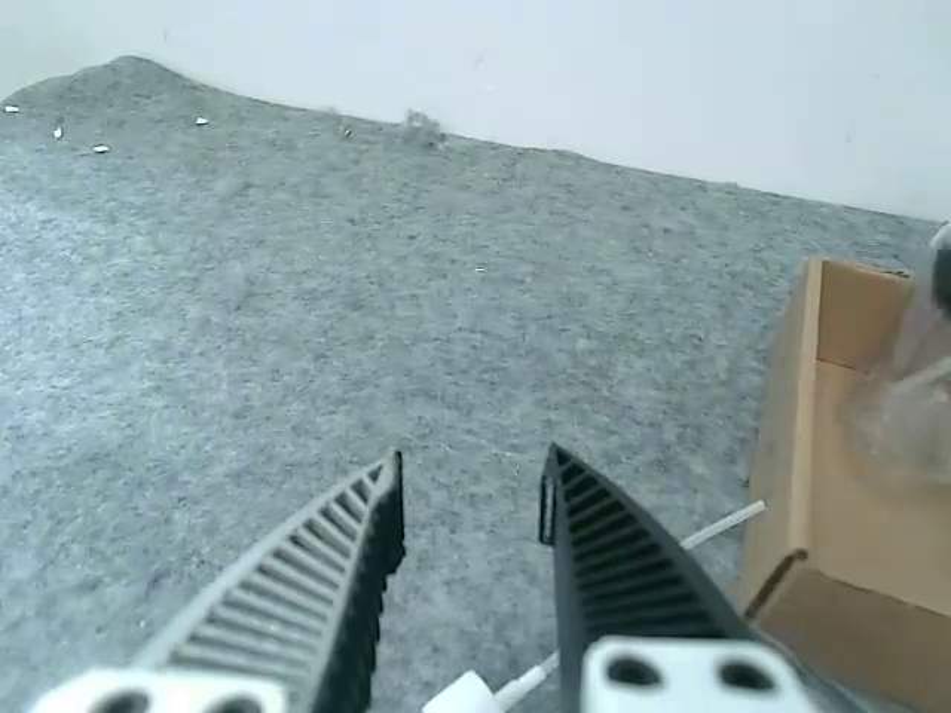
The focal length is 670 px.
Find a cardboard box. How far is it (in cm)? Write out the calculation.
Position in the image: (847, 553)
Edges: (844, 263), (844, 682)
Apparent size = 682 - 263 = 419 px
Real size ≈ 14.3 cm
Depth = focal length * real size / apparent size = 670 * 14.3 / 419 = 22.9 cm
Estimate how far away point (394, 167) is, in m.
0.352
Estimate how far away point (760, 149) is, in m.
0.380
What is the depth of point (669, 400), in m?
0.255
